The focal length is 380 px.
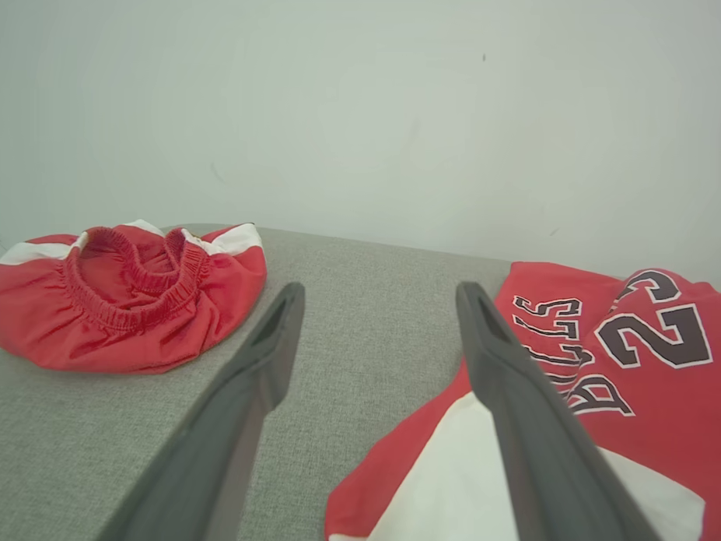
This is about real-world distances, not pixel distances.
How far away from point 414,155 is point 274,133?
0.22m

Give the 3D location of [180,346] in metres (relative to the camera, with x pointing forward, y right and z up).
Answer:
(0.255, -0.121, -0.052)

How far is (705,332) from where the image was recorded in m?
0.25

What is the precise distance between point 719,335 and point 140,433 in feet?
1.30

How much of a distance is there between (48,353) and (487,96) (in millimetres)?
591

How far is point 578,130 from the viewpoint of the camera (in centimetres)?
55.9

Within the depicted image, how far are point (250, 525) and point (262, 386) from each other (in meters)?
0.14

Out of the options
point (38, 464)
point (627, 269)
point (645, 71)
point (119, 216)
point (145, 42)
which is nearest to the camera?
point (38, 464)

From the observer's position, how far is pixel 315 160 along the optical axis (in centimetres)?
61.6

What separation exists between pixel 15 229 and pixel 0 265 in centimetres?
59.9

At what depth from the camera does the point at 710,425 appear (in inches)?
8.72

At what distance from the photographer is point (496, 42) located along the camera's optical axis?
527 millimetres

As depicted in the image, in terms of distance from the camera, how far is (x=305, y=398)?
0.791 feet

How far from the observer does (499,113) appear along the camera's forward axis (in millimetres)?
562

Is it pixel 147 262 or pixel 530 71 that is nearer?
pixel 147 262

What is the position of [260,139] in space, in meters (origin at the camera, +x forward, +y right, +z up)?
(0.611, -0.158, 0.209)

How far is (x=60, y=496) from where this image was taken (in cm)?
18.3

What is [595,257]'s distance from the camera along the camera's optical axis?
24.89 inches

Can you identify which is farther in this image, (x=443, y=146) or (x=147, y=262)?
(x=443, y=146)

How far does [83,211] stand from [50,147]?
114 mm

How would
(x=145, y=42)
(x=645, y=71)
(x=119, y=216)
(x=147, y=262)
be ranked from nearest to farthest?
(x=147, y=262) → (x=645, y=71) → (x=145, y=42) → (x=119, y=216)

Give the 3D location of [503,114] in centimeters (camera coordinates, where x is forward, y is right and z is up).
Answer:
(56.3, 21.8, 23.6)

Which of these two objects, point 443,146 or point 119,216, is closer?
point 443,146
